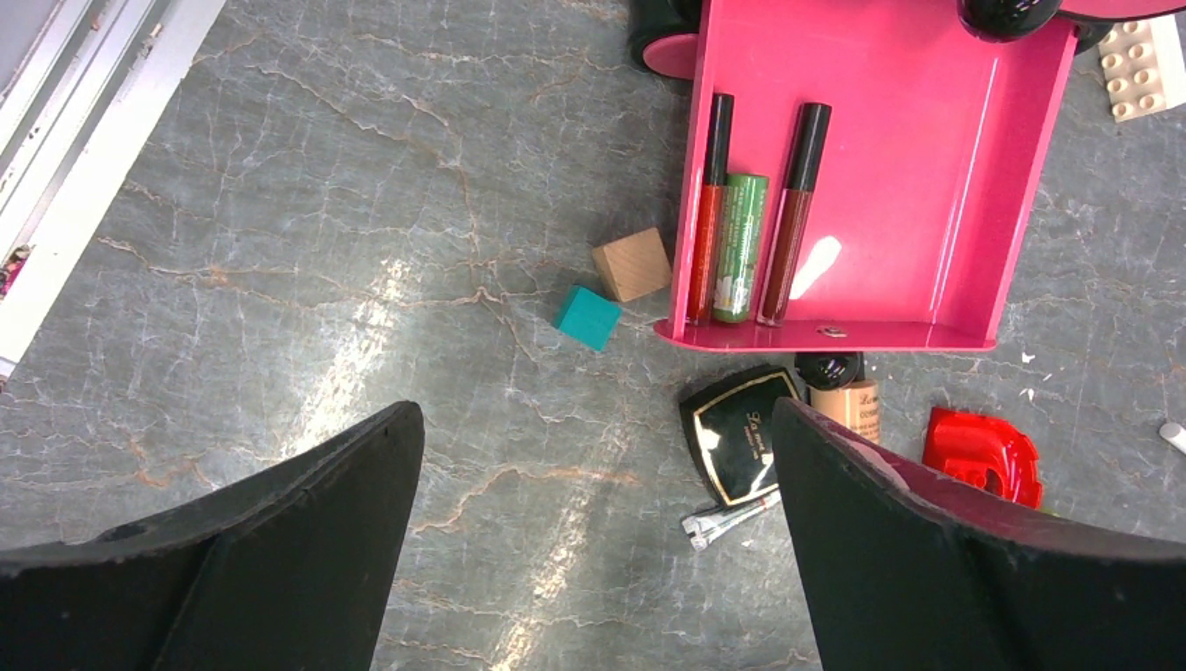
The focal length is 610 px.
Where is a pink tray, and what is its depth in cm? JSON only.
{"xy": [944, 98], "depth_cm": 28.8}
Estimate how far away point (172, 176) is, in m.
0.278
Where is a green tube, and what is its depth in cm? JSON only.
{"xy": [739, 243], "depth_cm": 27.4}
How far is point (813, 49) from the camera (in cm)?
26.9
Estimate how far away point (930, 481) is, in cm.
9.2
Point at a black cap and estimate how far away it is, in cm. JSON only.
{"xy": [813, 112], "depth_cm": 26.9}
